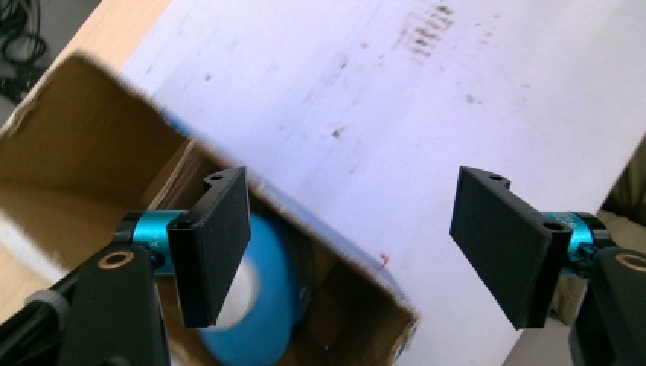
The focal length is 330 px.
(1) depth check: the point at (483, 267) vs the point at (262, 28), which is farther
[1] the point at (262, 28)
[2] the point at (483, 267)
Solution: 1
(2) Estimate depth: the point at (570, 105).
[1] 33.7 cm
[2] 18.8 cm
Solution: 1
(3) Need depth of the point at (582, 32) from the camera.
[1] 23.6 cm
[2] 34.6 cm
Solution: 2
